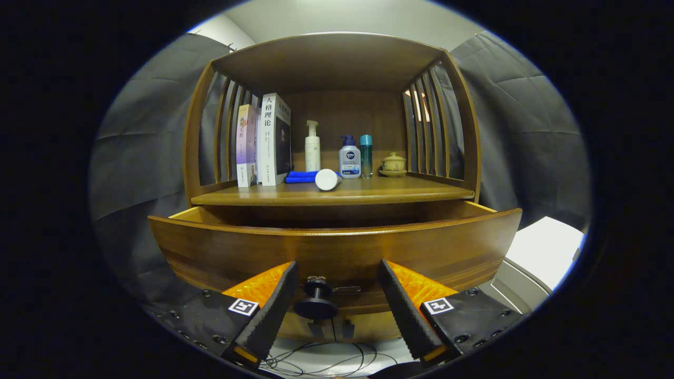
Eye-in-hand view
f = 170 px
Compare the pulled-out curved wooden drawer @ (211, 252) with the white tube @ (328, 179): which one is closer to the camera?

The pulled-out curved wooden drawer

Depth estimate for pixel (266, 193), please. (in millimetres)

287 millimetres

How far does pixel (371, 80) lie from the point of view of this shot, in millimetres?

431 millimetres

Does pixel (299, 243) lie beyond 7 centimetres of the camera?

Yes

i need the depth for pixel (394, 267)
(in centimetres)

12.3 centimetres

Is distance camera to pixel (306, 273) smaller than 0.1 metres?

No

